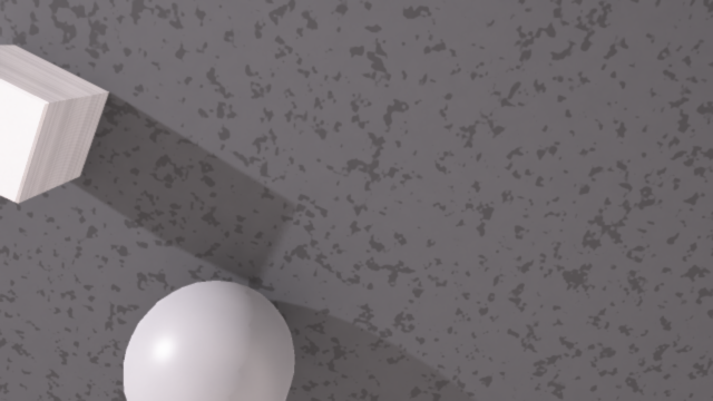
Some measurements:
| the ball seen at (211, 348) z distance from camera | 15 centimetres |
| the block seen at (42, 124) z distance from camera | 15 centimetres |
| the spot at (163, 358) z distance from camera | 15 centimetres |
